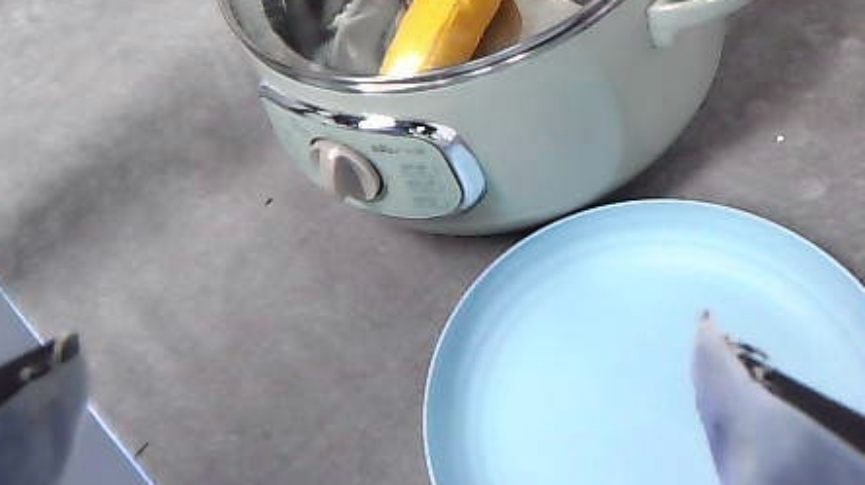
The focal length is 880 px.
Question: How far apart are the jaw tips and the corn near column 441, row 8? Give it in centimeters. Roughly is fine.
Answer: roughly 35 centimeters

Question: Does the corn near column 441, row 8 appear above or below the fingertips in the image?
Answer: above

